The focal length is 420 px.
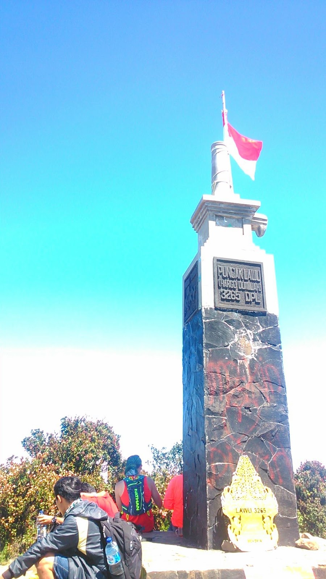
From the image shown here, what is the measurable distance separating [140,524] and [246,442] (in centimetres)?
182

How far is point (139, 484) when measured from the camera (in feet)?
17.9

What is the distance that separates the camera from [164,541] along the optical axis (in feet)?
17.0

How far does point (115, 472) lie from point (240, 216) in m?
14.6

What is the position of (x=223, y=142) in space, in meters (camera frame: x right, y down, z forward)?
(1.07, -2.61, 7.40)

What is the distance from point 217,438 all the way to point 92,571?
2.31 metres

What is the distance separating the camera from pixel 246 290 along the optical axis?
19.9 feet

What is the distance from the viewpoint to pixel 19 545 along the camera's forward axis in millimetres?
8508

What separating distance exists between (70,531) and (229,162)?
20.0 feet

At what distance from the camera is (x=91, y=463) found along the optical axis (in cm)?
1620

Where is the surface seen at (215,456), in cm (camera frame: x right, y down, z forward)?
(64, 202, 507)

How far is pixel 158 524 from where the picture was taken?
24.8 feet

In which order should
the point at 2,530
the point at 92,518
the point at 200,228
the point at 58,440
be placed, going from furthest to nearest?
the point at 58,440 → the point at 2,530 → the point at 200,228 → the point at 92,518

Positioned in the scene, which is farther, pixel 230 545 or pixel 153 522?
pixel 153 522

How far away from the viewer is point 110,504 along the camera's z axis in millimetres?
4578

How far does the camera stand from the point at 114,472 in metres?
17.6

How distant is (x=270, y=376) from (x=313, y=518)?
6.84 m

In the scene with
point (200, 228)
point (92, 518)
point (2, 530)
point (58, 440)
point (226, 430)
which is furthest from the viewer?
point (58, 440)

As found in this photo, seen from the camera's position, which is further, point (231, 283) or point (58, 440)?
point (58, 440)

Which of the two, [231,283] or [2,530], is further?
[2,530]

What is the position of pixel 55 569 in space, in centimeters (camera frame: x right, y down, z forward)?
(-83, 215, 321)

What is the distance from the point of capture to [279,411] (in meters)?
5.50

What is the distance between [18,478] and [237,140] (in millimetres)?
8600
